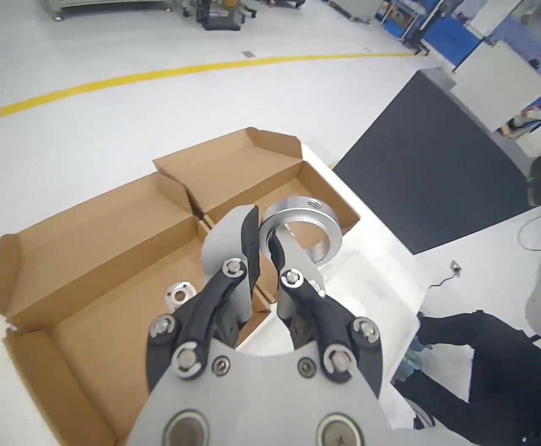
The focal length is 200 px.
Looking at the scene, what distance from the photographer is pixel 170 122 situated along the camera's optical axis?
1.47 meters

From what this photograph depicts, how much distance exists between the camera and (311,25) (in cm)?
325.7

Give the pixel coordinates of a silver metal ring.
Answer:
(296, 211)

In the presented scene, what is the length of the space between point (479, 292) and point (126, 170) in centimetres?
299.5

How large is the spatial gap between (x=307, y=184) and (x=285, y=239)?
0.48 meters

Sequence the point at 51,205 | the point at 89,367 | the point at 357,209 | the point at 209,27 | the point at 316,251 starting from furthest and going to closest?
the point at 209,27 → the point at 51,205 → the point at 357,209 → the point at 89,367 → the point at 316,251

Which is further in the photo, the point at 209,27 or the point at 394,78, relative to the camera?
the point at 394,78

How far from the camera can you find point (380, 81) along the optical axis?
10.225ft

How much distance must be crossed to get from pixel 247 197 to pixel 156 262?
0.773 ft

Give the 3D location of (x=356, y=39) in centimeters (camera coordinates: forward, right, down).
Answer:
(371.3, 183.0, -366.4)

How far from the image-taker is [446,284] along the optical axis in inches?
62.31

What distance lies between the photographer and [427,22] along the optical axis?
14.118 feet

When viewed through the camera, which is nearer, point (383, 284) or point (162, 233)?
point (162, 233)

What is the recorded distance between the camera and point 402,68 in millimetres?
3840

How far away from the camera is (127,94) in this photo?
4.781ft

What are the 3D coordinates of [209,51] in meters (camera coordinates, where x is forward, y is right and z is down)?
(2.019, -0.573, -1.825)

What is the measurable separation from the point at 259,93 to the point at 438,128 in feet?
5.39

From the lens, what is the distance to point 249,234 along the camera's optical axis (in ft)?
0.39
